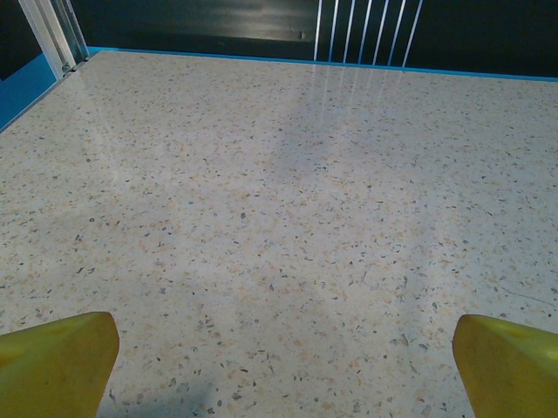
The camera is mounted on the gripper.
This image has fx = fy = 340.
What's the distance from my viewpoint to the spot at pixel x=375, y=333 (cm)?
Roughly 17.3cm.
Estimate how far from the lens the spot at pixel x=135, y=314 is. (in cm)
17.8cm.
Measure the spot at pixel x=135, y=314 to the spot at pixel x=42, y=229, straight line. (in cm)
They're about 9.6cm apart.
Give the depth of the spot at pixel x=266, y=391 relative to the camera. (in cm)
Its depth is about 15.3cm.
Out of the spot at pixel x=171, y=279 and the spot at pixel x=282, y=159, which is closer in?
The spot at pixel x=171, y=279 is nearer the lens.
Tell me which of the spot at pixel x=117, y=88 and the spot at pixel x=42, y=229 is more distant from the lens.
the spot at pixel x=117, y=88
